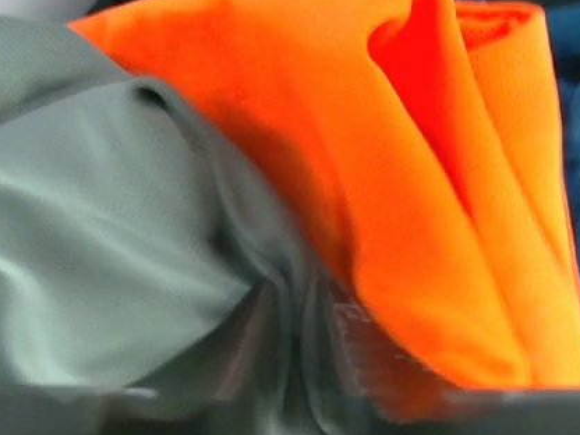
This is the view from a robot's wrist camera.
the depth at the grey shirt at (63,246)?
I'd say 15.1 centimeters.

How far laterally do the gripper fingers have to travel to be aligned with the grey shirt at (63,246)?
Looks like 6.5 centimeters left.

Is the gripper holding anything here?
can't tell, the bottom edge is too blurry

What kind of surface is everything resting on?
can't tell, fabric covers nearly the whole view

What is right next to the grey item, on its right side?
a bright orange cloth

